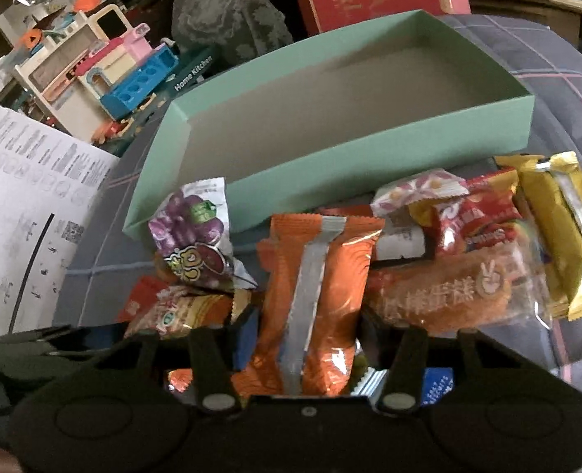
(1) So which is further, the surface at column 369, row 294 or the orange packet seen at column 317, row 279?
Solution: The surface at column 369, row 294 sits farther back.
(2) What's the straight distance from the orange packet seen at column 317, row 279 over to the surface at column 109, row 43?
Solution: I'd say 1027 millimeters.
(3) Report the depth value at the surface at column 441, row 188.
Solution: The depth is 170 millimeters.
(4) For the surface at column 329, row 65 and the surface at column 166, row 280, whose distance to the camera is larger?
Solution: That would be the surface at column 329, row 65.
(5) Need depth of the surface at column 322, row 342 from the camera.
Solution: It's about 120 millimeters away.
(6) Say the depth of the surface at column 174, row 207.
Solution: 224 millimeters or so.
(7) Depth to the surface at column 109, row 43, please.
Solution: I'd say 698 millimeters.
